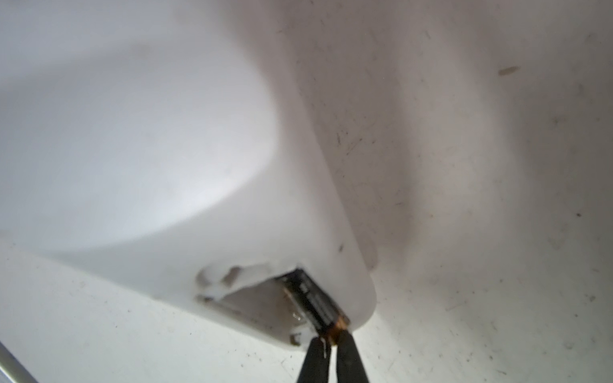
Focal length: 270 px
### Are the camera and the surface at (x=442, y=47) separated by more than 4.6 cm? Write 1 for yes and 0 for no.
1

### Please report the distance between the lens and the surface at (x=573, y=168).
10.4 cm.

### Looking at this photo, is the surface at (x=502, y=338) farther from the camera than the surface at (x=81, y=350)? Write 1 for yes and 0 for no.
0

### how far away is the surface at (x=423, y=334) from the camera in this shot
12.8 cm.

### Which of these is closer to the viewer: the surface at (x=36, y=330) or the surface at (x=439, y=50)?
The surface at (x=439, y=50).

